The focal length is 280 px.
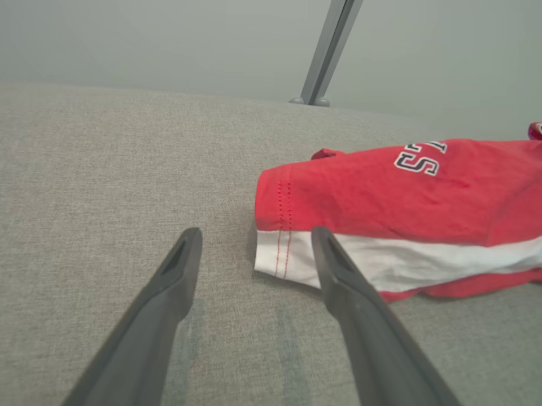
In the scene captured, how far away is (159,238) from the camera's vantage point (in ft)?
0.537

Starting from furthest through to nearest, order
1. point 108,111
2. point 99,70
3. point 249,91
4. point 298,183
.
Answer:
point 249,91
point 99,70
point 108,111
point 298,183

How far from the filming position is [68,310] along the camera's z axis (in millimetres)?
125

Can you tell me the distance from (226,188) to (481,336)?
19.5cm

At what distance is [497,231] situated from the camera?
160mm

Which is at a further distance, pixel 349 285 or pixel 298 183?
pixel 298 183

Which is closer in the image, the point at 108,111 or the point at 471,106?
the point at 108,111

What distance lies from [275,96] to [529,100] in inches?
31.50

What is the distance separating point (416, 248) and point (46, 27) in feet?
2.061

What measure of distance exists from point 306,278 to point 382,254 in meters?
0.041

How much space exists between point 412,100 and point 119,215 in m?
0.797

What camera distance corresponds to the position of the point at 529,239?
0.173 m

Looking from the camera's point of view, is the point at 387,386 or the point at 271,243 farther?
the point at 271,243

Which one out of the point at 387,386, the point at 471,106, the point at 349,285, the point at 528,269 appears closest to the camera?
the point at 387,386

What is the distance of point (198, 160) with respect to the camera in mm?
222

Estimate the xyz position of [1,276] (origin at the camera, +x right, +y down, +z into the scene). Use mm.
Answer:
(-136, 37, 128)

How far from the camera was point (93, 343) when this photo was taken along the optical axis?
0.119m

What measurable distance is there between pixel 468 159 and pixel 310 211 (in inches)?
4.17

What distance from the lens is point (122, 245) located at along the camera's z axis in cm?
15.5

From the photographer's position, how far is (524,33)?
2.175ft

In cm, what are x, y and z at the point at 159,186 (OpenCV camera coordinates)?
(-7.9, -1.1, 19.2)

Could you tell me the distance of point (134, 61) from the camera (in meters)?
0.514

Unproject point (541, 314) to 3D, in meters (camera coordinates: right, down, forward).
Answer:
(0.198, 0.082, 0.193)
